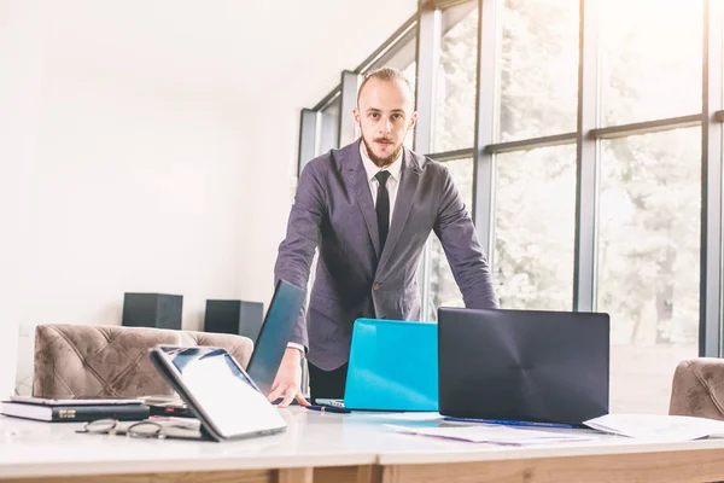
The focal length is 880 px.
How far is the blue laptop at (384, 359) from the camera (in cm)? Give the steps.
Endpoints: (347, 367), (437, 367)
True span ≈ 18.5 cm
Span in pixels = 437 - 347 = 90 px
Depth = focal length * true span / span in pixels = 880 * 18.5 / 90 = 180.9 cm
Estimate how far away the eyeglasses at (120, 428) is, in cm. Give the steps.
Endpoints: (85, 424), (174, 429)
True span ≈ 11.4 cm
Span in pixels = sqrt((174 - 85)^2 + (429 - 424)^2) = 89 px
Depth = focal length * true span / span in pixels = 880 * 11.4 / 89 = 112.7 cm
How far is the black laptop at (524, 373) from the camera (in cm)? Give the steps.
Endpoints: (437, 361), (610, 367)
True span ≈ 32.8 cm
Span in pixels = sqrt((610 - 437)^2 + (367 - 361)^2) = 173 px
Depth = focal length * true span / span in pixels = 880 * 32.8 / 173 = 166.8 cm
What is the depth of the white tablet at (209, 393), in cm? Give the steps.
Endpoints: (150, 349), (285, 429)
True span ≈ 21.2 cm
Span in pixels = sqrt((285 - 150)^2 + (429 - 349)^2) = 157 px
Depth = focal length * true span / span in pixels = 880 * 21.2 / 157 = 118.8 cm
